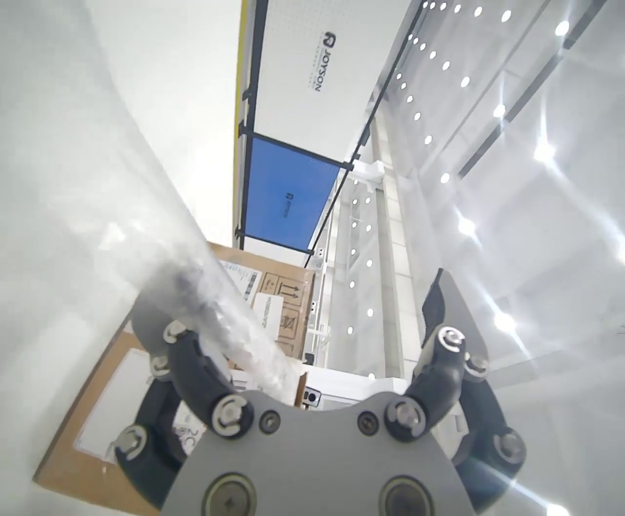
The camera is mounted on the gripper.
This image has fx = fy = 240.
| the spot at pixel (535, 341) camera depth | 3.61 metres |
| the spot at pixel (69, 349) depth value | 0.15 metres |
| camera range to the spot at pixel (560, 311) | 3.38 metres |
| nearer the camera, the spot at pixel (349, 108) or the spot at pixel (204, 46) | the spot at pixel (204, 46) |
